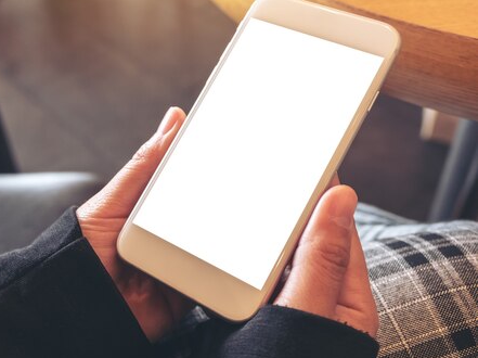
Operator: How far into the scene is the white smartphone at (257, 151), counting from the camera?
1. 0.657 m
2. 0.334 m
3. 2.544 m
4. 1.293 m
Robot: 2
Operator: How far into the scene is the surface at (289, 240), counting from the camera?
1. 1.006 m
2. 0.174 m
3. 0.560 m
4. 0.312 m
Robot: 4
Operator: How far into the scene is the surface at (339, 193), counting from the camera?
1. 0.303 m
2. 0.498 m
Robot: 1
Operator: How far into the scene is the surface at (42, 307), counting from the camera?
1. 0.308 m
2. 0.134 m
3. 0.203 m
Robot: 1
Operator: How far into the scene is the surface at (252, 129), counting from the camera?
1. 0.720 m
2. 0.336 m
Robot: 2
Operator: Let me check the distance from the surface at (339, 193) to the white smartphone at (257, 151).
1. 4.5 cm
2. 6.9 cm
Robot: 1
